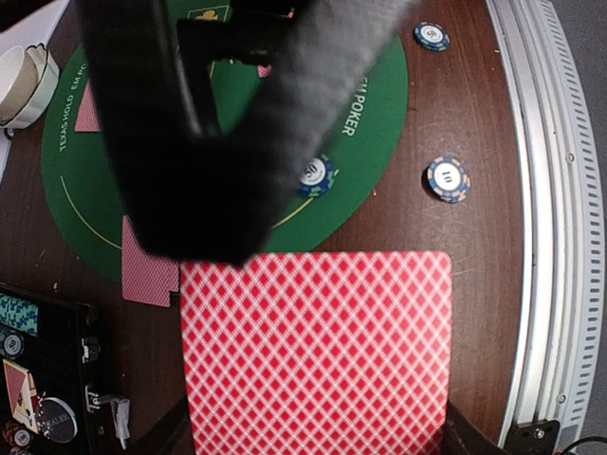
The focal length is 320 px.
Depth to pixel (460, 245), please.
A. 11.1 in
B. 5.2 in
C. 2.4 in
A. 11.1 in
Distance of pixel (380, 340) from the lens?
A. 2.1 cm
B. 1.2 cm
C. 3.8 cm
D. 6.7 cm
D. 6.7 cm
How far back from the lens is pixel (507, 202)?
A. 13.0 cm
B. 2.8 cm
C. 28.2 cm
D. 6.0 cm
C. 28.2 cm
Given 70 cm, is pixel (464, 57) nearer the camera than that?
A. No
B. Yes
B. Yes
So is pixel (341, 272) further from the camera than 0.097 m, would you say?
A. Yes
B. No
B. No
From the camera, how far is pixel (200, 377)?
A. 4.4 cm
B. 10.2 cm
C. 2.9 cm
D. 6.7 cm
D. 6.7 cm
